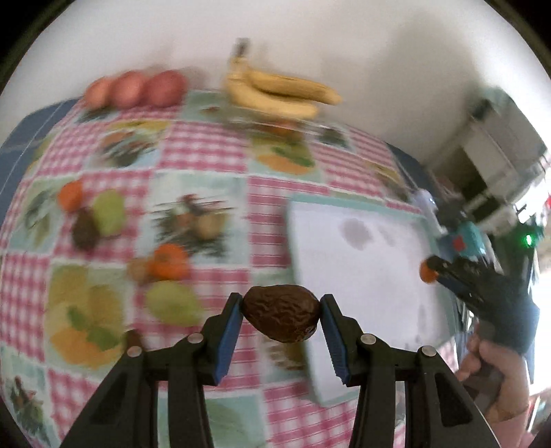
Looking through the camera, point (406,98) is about 37.8 cm away.
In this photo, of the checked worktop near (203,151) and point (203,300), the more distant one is the checked worktop near (203,151).
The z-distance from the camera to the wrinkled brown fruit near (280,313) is 10.1 cm.
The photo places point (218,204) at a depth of 23.7 cm.
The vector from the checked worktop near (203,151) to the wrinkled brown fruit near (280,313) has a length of 24.8 cm.
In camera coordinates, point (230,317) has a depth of 9.0 cm.
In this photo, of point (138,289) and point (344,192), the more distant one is point (344,192).
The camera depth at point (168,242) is 19.9 cm.
